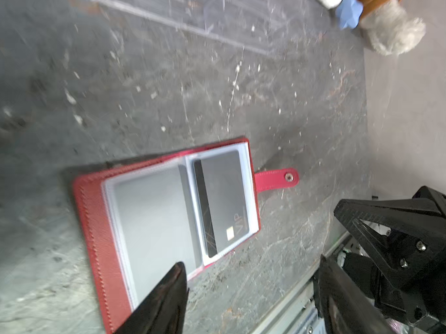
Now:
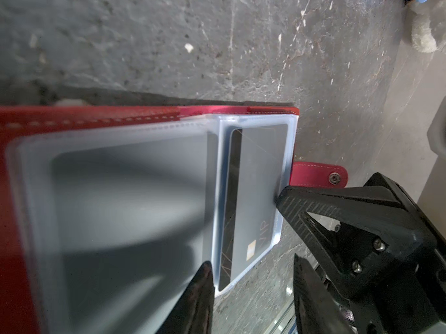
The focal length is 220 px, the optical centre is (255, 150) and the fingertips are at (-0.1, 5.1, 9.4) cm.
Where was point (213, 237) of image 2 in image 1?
[197, 226]
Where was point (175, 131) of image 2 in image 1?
[160, 168]
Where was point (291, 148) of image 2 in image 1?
[247, 165]
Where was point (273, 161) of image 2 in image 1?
[232, 175]
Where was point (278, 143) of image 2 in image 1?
[234, 163]
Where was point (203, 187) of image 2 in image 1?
[182, 197]
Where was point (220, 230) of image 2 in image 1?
[200, 218]
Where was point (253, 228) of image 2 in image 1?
[228, 219]
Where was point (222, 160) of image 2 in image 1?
[192, 179]
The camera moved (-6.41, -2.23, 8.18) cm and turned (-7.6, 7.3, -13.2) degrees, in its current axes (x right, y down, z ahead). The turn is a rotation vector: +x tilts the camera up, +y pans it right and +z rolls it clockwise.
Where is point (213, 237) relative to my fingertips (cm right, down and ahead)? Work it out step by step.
In image 1: (197, 226)
Lens distortion: small
With the camera's turn undone = (197, 226) rotated by (7.6, -7.3, 13.2) degrees = (155, 179)
Parallax in x = 155 - 213 = -58 px
Pixels from centre = 155 - 255 = -100 px
Depth = (focal length * move right - pixels from centre * move ahead) / parallax = (220 * (-6.41) - (-100) * 8.18) / (-58) = (-1410.2 - (-818)) / (-58) = -592.2 / (-58) = 10.2 cm
Right of the camera ~ -2.0 cm
Down from the camera ~ 3.8 cm
Offset = (right, down, depth) - fingertips = (-2.0, 3.8, 10.2) - (-0.1, 5.1, 9.4) = (-1.9, -1.3, 0.8) cm
Between the fingers? maybe
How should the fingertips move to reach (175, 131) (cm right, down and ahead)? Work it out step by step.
In image 1: (160, 168)
Lens distortion: small
With the camera's turn undone = (160, 168) rotated by (7.6, -7.3, 13.2) degrees = (126, 112)
Parallax in x = 126 - 175 = -49 px
Pixels from centre = 126 - 255 = -129 px
Depth = (focal length * move right - pixels from centre * move ahead) / parallax = (220 * (-6.41) - (-129) * 8.18) / (-49) = (-1410.2 - (-1055.22)) / (-49) = -354.98 / (-49) = 7.2 cm
Right of the camera = (x - centre x) * depth / focal length = (175 - 255) * 7.2 / 220 = -2.6 cm
Down from the camera = (y - centre y) * depth / focal length = (131 - 150) * 7.2 / 220 = -0.6 cm
Offset = (right, down, depth) - fingertips = (-2.6, -0.6, 7.2) - (-0.1, 5.1, 9.4) = (-2.5, -5.7, -2.2) cm
Between the fingers? no
